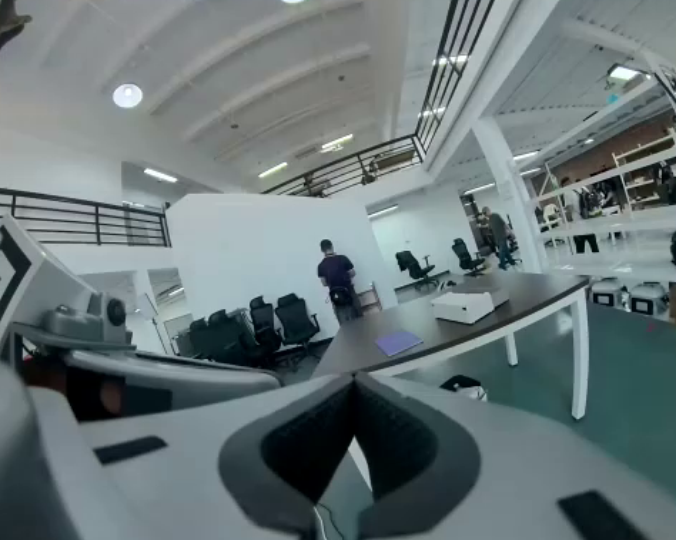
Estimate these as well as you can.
**Question:** Distance, the spot at 435,191 to the box at 469,308?
1: 6.05m 2: 10.54m
**Answer:** 1

**Question:** Distance, the spot at 437,170 to the spot at 367,237?
1: 2.49m 2: 7.70m 3: 1.42m 4: 4.38m
**Answer:** 1

**Question:** Distance, the spot at 214,247 to the spot at 348,304?
1: 1.38m 2: 2.95m
**Answer:** 2

**Question:** Distance, the spot at 522,245 to the spot at 237,254?
1: 2.17m 2: 4.59m
**Answer:** 2

**Question:** Is the box at 469,308 further back in the scene than the spot at 435,191?
1: No 2: Yes
**Answer:** 1

